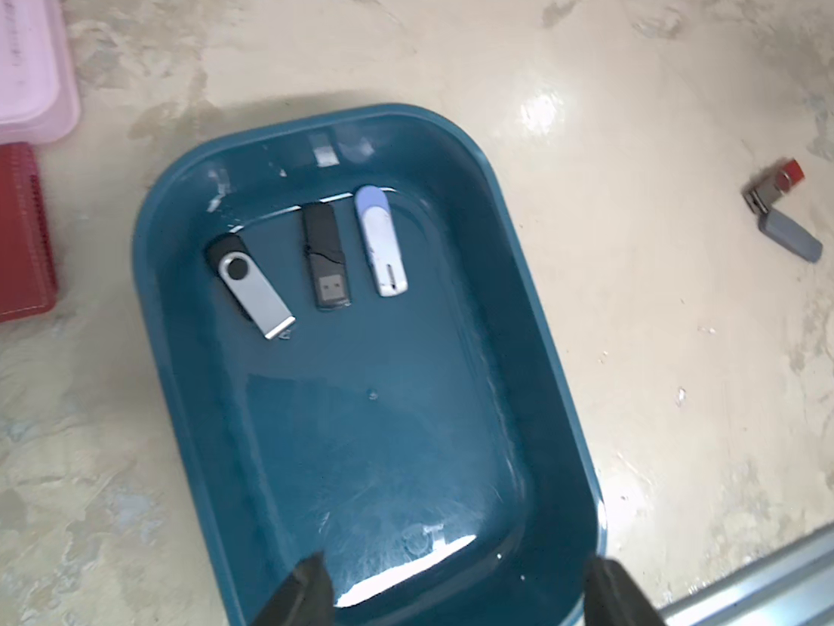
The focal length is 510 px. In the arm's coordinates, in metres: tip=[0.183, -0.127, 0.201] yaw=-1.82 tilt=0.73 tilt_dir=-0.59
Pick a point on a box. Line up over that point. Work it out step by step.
Box: at (389, 436)
Where the gripper would land: (364, 475)
Gap right in the picture ~ 0.013 m
Gap up in the picture ~ 0.018 m
Picture right, in the arm's axes = (cos(yaw), sin(yaw)) = (cos(-1.82), sin(-1.82)) = (-0.247, -0.969)
Picture up, in the arm's axes = (-sin(yaw), cos(yaw)) = (0.969, -0.247)
Move = gap right * picture right + gap up * picture up = 0.013 * (-0.247, -0.969) + 0.018 * (0.969, -0.247) = (0.014, -0.017) m
New position = tip + move = (0.183, -0.127) + (0.014, -0.017) = (0.197, -0.144) m
Length of the move = sqrt(0.014**2 + (-0.017)**2) = 0.022 m
Already lined up (within 0.02 m)? 0.022 >= 0.02, so no
